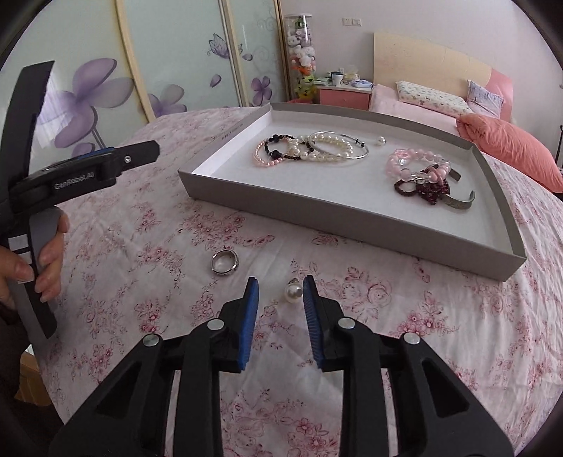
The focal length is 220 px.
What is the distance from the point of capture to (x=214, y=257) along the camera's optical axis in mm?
159

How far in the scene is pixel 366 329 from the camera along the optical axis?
69 mm

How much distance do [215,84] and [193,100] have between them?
0.221 meters

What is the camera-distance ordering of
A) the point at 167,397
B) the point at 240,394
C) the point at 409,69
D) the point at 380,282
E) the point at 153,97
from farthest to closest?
1. the point at 409,69
2. the point at 153,97
3. the point at 380,282
4. the point at 240,394
5. the point at 167,397

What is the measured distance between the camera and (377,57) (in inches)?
52.13

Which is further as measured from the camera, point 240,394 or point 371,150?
point 371,150

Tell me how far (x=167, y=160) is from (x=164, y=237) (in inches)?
6.70

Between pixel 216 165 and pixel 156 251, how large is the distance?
0.405 feet

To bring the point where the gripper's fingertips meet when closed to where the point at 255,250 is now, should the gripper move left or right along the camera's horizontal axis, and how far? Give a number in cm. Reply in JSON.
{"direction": "left", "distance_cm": 2.0}

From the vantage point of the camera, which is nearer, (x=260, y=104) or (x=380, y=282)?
(x=380, y=282)

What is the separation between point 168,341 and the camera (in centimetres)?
6.8

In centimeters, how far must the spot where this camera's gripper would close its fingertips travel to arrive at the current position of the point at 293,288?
1.0

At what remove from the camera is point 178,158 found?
0.944 ft

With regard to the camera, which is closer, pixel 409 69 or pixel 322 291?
pixel 322 291

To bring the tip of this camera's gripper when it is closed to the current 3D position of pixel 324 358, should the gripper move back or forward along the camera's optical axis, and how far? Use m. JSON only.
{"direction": "back", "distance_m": 0.067}

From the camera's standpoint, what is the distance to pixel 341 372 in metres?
0.099

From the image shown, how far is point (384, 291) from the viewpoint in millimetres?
129

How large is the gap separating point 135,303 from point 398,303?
196mm

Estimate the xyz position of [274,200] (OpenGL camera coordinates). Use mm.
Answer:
(-5, 21, -160)

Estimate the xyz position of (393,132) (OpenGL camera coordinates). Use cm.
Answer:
(15.7, 13.4, -25.2)

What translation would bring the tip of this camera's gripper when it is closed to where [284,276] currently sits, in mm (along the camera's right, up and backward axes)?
(1, 4, -17)

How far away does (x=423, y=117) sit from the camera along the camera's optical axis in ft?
3.382

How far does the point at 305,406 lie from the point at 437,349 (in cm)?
8.8

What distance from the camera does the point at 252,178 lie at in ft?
0.731

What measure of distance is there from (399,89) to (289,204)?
5.901ft

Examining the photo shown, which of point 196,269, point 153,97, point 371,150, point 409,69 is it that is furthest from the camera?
point 409,69

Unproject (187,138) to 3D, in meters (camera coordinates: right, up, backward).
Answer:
(-0.166, 0.159, -0.336)
